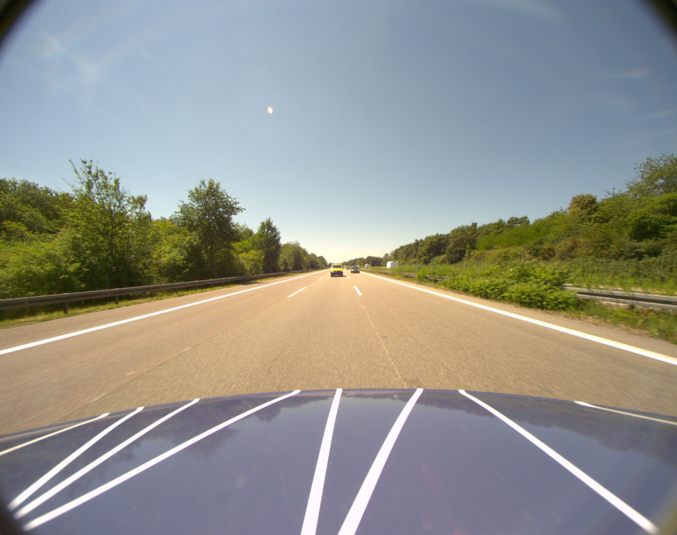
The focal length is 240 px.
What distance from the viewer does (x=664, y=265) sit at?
21631 millimetres

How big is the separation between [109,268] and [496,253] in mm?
54536

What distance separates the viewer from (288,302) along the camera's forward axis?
37.6 feet

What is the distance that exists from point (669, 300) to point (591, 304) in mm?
1470

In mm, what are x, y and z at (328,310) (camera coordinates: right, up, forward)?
(-433, -1509, 8811)

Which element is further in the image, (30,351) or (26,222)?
(26,222)

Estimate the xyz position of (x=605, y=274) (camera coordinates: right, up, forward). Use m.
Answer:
(28.97, -0.46, 25.92)

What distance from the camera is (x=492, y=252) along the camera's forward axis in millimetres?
50525

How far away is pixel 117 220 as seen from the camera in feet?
52.0

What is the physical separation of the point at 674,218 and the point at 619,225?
451cm

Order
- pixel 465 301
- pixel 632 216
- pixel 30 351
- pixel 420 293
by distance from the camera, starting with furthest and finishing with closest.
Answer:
pixel 632 216, pixel 420 293, pixel 465 301, pixel 30 351

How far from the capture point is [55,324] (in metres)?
7.81

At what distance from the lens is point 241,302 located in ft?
39.1

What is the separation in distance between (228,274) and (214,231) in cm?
675

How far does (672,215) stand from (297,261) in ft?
216

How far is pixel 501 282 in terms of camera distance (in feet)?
31.6

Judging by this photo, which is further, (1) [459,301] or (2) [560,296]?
(1) [459,301]

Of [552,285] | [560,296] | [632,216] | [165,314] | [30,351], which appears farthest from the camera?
[632,216]

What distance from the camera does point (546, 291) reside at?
767cm

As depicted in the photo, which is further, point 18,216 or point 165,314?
point 18,216

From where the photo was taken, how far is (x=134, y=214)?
51.2 feet

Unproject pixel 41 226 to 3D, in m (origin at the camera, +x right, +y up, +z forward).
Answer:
(-27.83, 4.08, 22.19)

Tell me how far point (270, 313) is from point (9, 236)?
24.8 m
